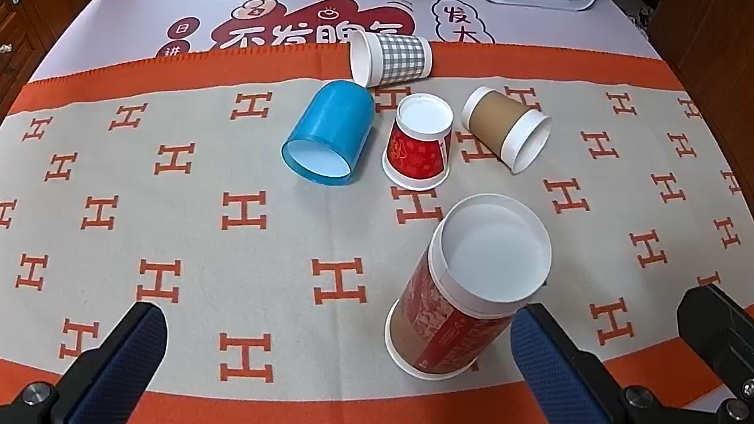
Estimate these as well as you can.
Say the brown cup at (507, 129) is blown rightward. Does it drift toward the middle or the edge of the image? The edge.
A rangefinder aimed at the tall red paper cup at (460, 296) accidentally measured the brown cup at (507, 129) instead. Is the resulting reading for the tall red paper cup at (460, 296) too low or too high? Too high.
If a ripple spread out evenly in all directions from the camera, which object would it pass first, the tall red paper cup at (460, 296) or the blue cup at (330, 133)? The tall red paper cup.
If the blue cup at (330, 133) were pushed sideways until it fit snugly against the brown cup at (507, 129), which way would it travel in the photo, left or right? Right.
